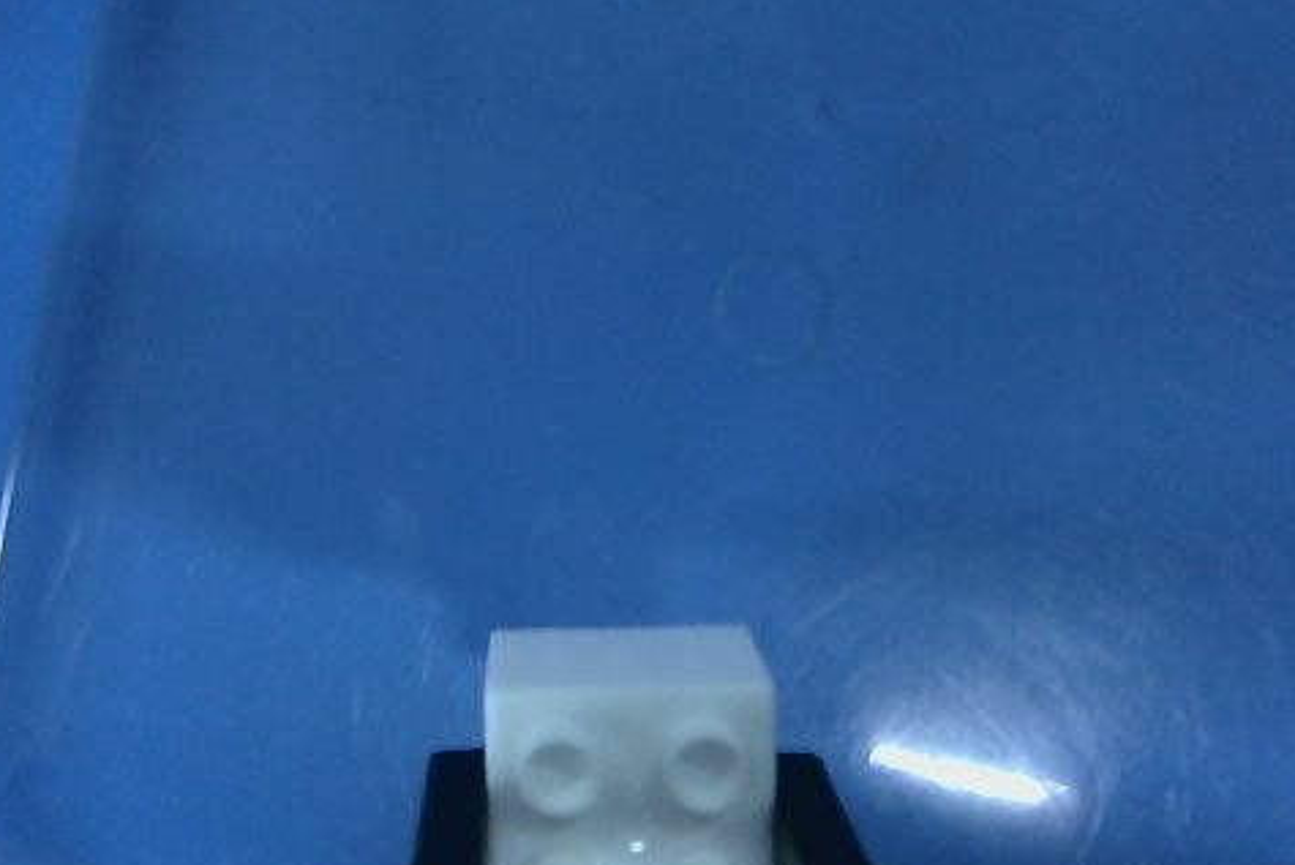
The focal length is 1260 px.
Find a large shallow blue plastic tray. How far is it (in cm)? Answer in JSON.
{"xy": [426, 181], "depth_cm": 19.1}
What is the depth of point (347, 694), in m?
0.20
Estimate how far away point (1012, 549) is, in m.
0.19
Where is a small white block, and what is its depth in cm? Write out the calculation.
Location: (625, 735)
Endpoints: (489, 791), (772, 791)
Size in pixels = 772 - 489 = 283 px
Physical size ≈ 3.2 cm
Depth = focal length · physical size / size in pixels = 1260 · 3.2 / 283 = 14.2 cm
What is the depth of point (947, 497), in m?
0.19
